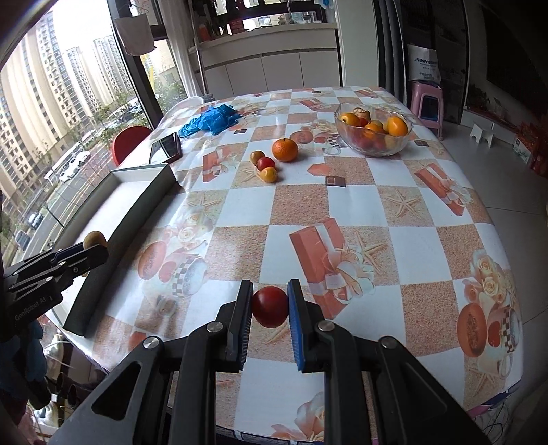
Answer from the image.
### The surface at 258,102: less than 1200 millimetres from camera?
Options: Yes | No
Yes

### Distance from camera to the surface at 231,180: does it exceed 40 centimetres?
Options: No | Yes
No

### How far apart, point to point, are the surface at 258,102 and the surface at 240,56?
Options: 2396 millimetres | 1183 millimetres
1183 millimetres

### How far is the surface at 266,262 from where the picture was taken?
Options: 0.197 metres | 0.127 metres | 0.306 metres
0.197 metres

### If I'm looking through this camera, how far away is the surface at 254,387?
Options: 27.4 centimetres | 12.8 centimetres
12.8 centimetres

